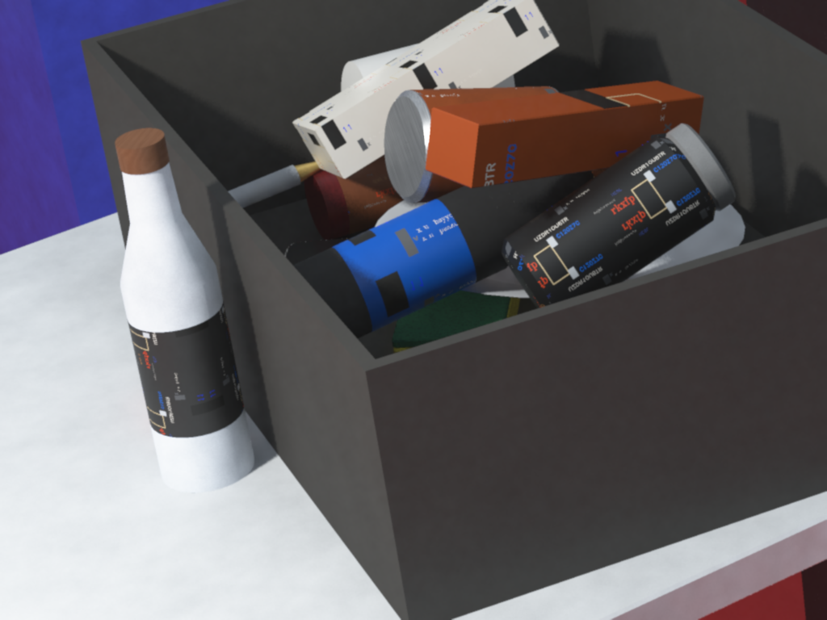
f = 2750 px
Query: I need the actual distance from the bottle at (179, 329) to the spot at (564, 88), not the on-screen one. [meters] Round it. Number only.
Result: 0.6
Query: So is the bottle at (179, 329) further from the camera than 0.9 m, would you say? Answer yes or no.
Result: Yes.
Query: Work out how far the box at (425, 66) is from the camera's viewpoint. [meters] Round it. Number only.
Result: 1.9
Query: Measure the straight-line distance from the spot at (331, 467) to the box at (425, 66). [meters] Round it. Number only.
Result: 0.4
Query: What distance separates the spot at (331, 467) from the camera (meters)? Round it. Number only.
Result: 1.6
